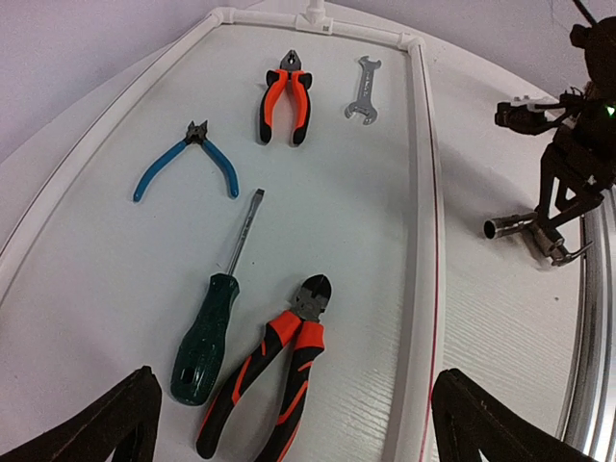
Could you estimate how far the screwdriver @ (207, 322) is from the fingertips of the gripper?
about 0.137 m

How deep is the wrench @ (363, 89) relative to the fingertips, in the gripper's pointing direction?
about 0.399 m

Does reaching the wrench @ (363, 89) mean moving the hand left or right?
right

How far is the wrench @ (363, 89) from the tool's pointing line, up or down, in the wrist camera image?
0.078 m up

